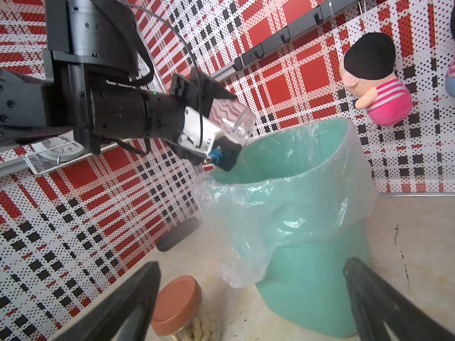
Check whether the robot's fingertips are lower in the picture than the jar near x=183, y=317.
No.
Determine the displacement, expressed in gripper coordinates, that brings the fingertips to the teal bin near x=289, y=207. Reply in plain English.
Measured from the fingertips in the gripper frame, the teal bin near x=289, y=207 lies 4.0 cm right, 3.8 cm down and 10.2 cm forward.
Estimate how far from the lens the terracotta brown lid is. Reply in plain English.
The range from the camera to the terracotta brown lid is 31.0 cm.
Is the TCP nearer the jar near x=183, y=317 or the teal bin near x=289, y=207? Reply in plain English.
Of the jar near x=183, y=317 and the teal bin near x=289, y=207, the manipulator's fingertips sit nearer to the teal bin.
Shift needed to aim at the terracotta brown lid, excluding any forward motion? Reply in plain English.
Lining the jaws up with the terracotta brown lid requires a translation of 11.7 cm left and 22.6 cm down.
